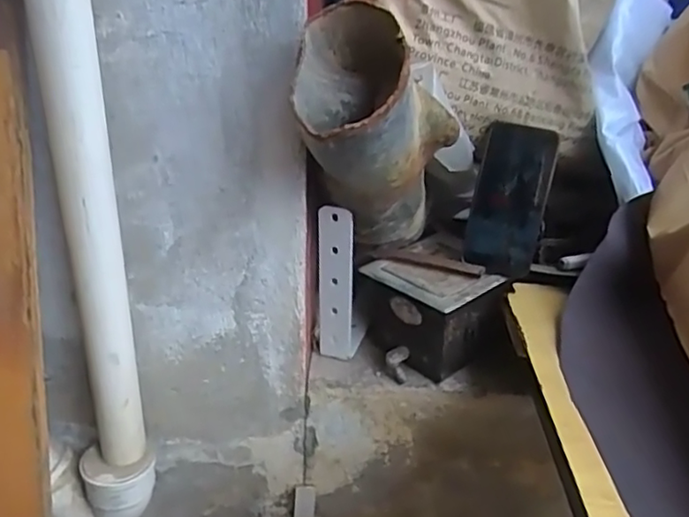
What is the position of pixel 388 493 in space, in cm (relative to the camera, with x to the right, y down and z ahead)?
(5.6, 30.2, 76.8)

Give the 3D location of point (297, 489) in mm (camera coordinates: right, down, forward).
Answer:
(-61, 297, 768)

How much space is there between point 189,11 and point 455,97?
29.2 cm

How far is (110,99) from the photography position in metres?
0.551

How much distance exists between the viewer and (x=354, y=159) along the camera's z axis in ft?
1.606

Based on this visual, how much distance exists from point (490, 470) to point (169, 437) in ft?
1.310

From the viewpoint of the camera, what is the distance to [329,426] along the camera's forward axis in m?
0.718

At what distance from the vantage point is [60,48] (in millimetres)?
484

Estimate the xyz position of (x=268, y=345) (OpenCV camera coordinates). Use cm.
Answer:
(-8.5, 9.9, 67.2)

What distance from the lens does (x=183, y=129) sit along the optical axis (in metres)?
0.561

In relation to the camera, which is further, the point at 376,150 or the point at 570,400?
the point at 570,400

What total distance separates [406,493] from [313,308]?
27.7 cm

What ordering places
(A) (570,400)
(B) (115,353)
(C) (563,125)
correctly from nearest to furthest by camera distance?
(A) (570,400), (B) (115,353), (C) (563,125)

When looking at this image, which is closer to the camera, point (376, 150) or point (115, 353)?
point (376, 150)

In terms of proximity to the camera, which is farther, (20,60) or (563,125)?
(563,125)

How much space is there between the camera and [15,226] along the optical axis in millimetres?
532

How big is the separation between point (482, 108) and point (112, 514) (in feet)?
2.062

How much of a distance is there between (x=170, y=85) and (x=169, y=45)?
3.5 centimetres

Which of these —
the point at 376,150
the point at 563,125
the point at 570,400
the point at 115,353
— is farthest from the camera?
the point at 563,125

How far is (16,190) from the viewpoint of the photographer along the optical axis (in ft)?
1.712

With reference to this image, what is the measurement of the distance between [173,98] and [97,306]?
221 millimetres

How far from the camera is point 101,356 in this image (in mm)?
618

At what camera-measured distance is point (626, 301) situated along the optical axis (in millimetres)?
631
